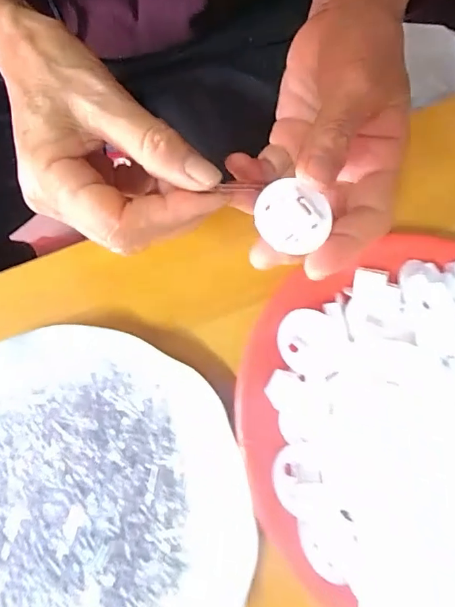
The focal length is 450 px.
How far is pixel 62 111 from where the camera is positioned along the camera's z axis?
6.66 inches

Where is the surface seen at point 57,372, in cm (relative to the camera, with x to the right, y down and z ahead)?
(-9.9, 3.7, 26.6)

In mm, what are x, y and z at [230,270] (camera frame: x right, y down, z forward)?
(1, -24, 299)

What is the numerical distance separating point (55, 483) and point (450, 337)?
0.721 feet

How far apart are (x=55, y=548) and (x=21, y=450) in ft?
0.16

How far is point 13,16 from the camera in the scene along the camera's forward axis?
0.576ft

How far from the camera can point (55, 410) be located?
264mm

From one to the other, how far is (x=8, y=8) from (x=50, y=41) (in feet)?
0.12

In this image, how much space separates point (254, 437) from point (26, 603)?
138mm

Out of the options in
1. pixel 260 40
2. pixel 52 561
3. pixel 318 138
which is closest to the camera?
pixel 318 138

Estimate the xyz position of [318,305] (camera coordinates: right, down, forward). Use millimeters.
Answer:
(49, -4, 281)

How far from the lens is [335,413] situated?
0.940 feet

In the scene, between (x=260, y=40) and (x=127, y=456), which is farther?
(x=260, y=40)

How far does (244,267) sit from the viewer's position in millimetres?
298

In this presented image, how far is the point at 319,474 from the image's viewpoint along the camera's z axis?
285 millimetres

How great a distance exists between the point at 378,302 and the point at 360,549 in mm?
118

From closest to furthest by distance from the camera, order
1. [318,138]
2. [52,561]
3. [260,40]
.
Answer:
[318,138] < [52,561] < [260,40]

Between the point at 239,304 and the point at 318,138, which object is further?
the point at 239,304

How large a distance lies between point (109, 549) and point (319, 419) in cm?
12.8

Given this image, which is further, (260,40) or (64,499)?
(260,40)

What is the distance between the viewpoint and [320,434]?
287 mm

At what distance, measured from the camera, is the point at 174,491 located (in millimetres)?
275

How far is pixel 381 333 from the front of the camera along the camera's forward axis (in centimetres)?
28.2
